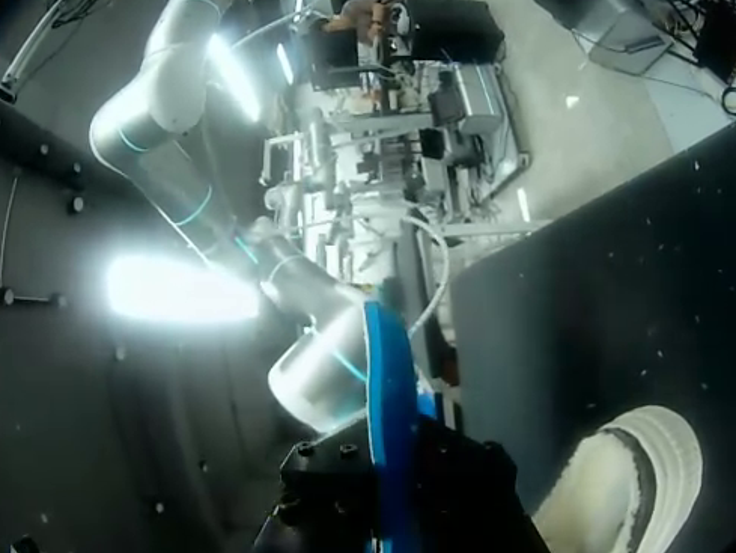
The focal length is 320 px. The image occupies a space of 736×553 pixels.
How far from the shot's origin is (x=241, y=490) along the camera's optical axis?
11.086 ft

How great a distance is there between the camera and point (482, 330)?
461mm

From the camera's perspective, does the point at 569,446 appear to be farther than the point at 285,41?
No

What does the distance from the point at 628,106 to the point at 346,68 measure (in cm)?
166.4

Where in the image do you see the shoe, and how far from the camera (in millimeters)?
[628,488], 80 millimeters

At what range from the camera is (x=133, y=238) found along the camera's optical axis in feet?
8.26

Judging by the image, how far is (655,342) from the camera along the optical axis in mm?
119

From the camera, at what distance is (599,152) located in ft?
2.94

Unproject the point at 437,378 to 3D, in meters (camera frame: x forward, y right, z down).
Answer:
(1.264, 0.288, 0.428)

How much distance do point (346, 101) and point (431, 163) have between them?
7.304 ft

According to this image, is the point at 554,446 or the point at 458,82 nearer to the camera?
the point at 554,446

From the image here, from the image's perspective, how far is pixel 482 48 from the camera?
1.52 m

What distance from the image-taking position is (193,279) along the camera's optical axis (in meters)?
2.83

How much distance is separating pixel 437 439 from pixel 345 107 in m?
5.03

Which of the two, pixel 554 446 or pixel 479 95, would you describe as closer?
pixel 554 446

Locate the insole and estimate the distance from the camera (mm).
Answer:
[383,431], 82 mm

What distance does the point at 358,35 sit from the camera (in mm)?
1680

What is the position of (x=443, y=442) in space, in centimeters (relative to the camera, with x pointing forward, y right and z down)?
(8.5, 2.2, 5.0)
